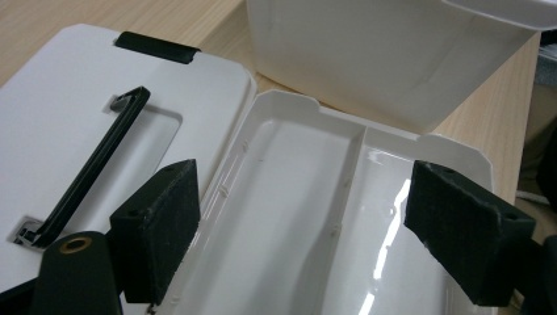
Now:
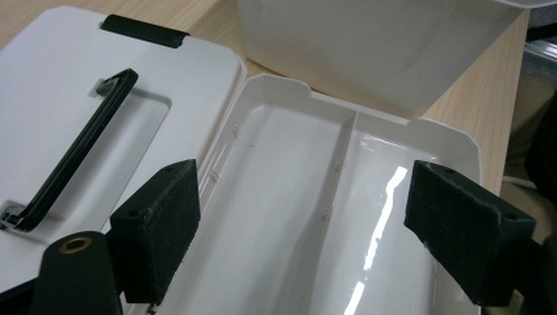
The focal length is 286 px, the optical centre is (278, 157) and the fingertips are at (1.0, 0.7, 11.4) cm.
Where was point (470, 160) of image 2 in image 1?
[483, 176]
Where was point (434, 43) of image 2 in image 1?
[445, 62]
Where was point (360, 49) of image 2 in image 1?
[370, 66]
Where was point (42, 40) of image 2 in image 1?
[59, 57]
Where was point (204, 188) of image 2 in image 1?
[214, 203]
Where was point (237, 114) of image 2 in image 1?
[246, 129]
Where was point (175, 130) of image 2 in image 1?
[186, 146]
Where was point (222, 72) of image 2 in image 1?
[232, 88]
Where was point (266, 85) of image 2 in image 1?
[275, 101]
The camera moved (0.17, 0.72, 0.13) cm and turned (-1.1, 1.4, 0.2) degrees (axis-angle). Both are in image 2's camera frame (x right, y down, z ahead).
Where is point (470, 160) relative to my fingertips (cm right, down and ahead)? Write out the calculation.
Same point in image 1: (483, 176)
Lens distortion: small
Without the rotation = (483, 176) rotated by (1.1, -1.4, -0.2) degrees = (472, 170)
Disparity in y = 170 - 160 = 10 px
Pixels from centre = 170 - 157 = 13 px
Depth = (focal length × move down - pixels from centre × move ahead) / disparity = (286 × 0.72 - 13 × 0.13) / 10 = (205.92 - 1.69) / 10 = 204.23 / 10 = 20.4 cm
Right of the camera ≈ 13.9 cm
Down from the camera ≈ 0.2 cm
Offset = (right, down, depth) - fingertips = (13.9, 0.2, 20.4) - (1.0, 0.7, 11.4) = (12.9, -0.5, 9.0) cm
Between the fingers? no
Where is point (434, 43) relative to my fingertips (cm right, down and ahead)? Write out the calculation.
Same point in image 1: (445, 62)
Lens distortion: small
Without the rotation = (445, 62) rotated by (1.1, -1.4, -0.2) degrees = (436, 57)
Disparity in y = 57 - 43 = 14 px
Pixels from centre = 57 - 157 = -100 px
Depth = (focal length × move down - pixels from centre × move ahead) / disparity = (286 × 0.72 - (-100) × 0.13) / 14 = (205.92 - (-13)) / 14 = 218.92 / 14 = 15.6 cm
Right of the camera = (x - centre x) × depth / focal length = (434 - 278) × 15.6 / 286 = 8.5 cm
Down from the camera = (y - centre y) × depth / focal length = (43 - 157) × 15.6 / 286 = -6.2 cm
Offset = (right, down, depth) - fingertips = (8.5, -6.2, 15.6) - (1.0, 0.7, 11.4) = (7.5, -6.9, 4.2) cm
Between the fingers? no
